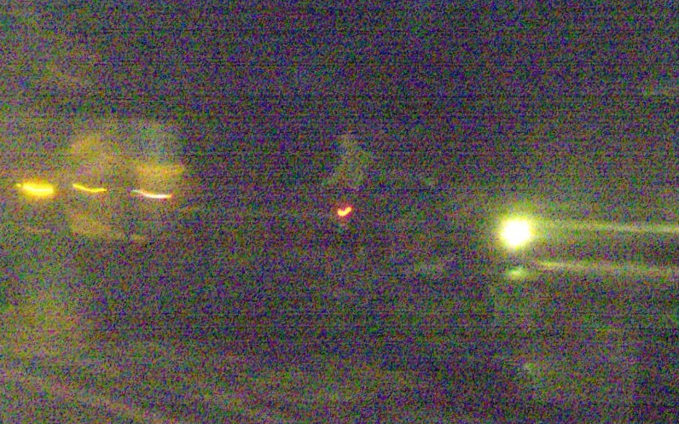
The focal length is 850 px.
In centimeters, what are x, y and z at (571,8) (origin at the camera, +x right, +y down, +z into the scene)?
(1493, -1264, 5287)

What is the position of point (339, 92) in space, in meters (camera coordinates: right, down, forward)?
(0.08, -8.24, 60.07)

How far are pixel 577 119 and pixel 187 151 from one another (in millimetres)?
34260

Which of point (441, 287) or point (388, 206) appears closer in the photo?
point (441, 287)

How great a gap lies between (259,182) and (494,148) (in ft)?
47.0

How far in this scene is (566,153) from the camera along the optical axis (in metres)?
45.7

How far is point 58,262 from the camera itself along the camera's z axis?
1525 centimetres

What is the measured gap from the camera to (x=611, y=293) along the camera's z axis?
13.9m

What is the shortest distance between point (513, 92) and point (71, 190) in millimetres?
28608

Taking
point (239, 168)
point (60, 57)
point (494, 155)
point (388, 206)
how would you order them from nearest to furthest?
1. point (388, 206)
2. point (494, 155)
3. point (239, 168)
4. point (60, 57)

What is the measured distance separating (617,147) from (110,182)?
26182 mm

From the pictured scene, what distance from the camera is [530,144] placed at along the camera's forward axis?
4573 centimetres

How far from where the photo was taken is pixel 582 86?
203 feet

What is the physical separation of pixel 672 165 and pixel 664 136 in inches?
251

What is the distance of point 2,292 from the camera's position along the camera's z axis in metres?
13.0

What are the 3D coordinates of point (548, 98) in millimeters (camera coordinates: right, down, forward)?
(17875, -9394, 71159)

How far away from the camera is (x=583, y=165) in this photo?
145 ft

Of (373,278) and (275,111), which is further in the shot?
(275,111)

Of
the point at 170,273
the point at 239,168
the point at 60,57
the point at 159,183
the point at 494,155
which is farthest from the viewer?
the point at 60,57

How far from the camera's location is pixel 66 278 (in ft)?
49.0

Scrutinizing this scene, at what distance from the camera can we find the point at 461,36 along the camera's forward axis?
6620 cm

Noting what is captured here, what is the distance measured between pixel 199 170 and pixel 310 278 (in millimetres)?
25173

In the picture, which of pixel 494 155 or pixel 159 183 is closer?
pixel 159 183
